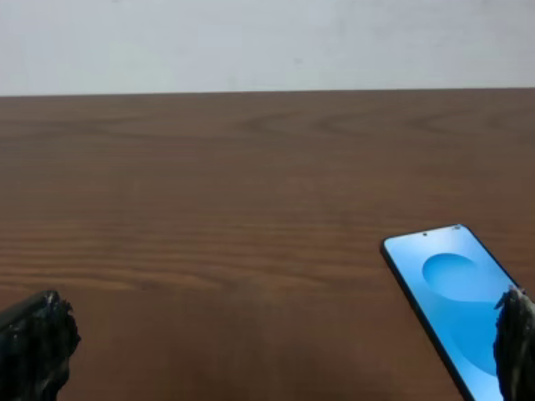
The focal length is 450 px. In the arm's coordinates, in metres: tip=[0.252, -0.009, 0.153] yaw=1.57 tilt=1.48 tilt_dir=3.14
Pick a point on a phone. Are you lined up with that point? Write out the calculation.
Phone: at (449, 274)
Where the gripper would land, going straight down: below the picture
Gap right in the picture: about 0.111 m
Gap up in the picture: about 0.165 m
Picture right, in the arm's axes = (cos(yaw), sin(yaw)) = (cos(1.57), sin(1.57)) = (0.001, 1.000)
Picture up, in the arm's axes = (-sin(yaw), cos(yaw)) = (-1.000, 0.001)
Move = gap right * picture right + gap up * picture up = 0.111 * (0.001, 1.000) + 0.165 * (-1.000, 0.001) = (-0.165, 0.111) m
Target = tip + move = (0.252, -0.009) + (-0.165, 0.111) = (0.087, 0.102) m
Length of the move = sqrt((-0.165)^2 + 0.111^2) = 0.199 m
Lined up (within 0.02 m)? 0.199 >= 0.02, so no
